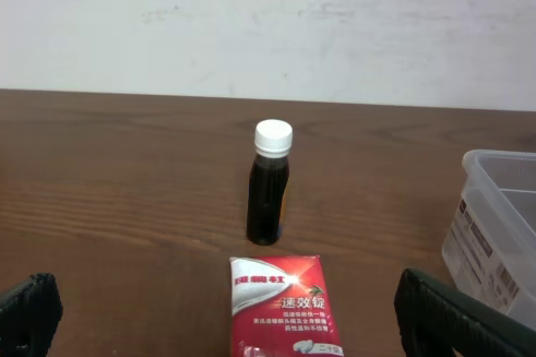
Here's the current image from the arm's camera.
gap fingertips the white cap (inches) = 7.9
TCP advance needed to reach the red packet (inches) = 3.4
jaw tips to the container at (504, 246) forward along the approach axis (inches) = 4.4
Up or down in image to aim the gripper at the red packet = down
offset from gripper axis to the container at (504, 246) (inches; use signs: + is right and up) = [+7.3, -3.0]
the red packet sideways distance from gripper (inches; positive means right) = +1.6
